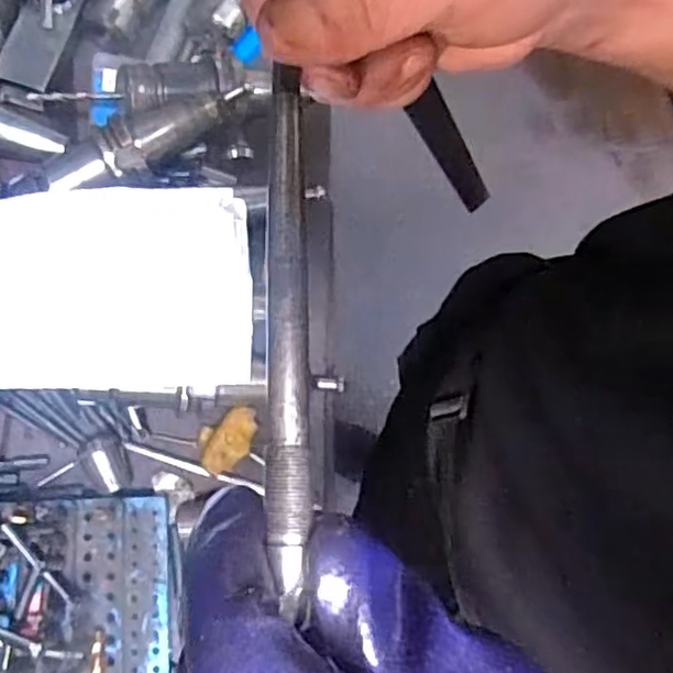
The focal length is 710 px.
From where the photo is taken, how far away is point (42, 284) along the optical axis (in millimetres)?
475

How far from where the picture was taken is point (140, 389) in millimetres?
481

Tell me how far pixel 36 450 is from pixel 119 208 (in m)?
0.189

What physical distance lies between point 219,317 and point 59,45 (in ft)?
0.941

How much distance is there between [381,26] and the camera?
20.1 centimetres

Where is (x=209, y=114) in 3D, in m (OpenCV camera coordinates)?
(-0.098, -0.169, 0.523)

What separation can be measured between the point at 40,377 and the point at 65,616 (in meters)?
0.156

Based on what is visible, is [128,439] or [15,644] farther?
[128,439]

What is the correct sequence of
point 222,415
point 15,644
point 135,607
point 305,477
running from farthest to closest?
point 222,415
point 135,607
point 15,644
point 305,477

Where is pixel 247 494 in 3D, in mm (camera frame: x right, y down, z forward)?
(-26, 45, 203)

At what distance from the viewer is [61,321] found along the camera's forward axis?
1.541 ft

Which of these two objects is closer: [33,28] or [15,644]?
[15,644]

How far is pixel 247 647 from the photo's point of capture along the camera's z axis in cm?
15.5

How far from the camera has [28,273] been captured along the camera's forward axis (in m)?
0.475

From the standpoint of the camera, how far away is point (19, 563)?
0.449m

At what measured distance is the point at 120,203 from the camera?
49.4cm

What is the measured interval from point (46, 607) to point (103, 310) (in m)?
0.199

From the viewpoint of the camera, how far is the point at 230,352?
19.44 inches

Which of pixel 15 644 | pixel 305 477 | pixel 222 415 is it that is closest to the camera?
pixel 305 477

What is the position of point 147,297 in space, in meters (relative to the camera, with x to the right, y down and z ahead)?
(-0.136, -0.028, 0.493)

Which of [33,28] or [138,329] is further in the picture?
[33,28]

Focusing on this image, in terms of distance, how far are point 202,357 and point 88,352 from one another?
0.259 feet

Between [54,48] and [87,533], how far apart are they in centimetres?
39.8
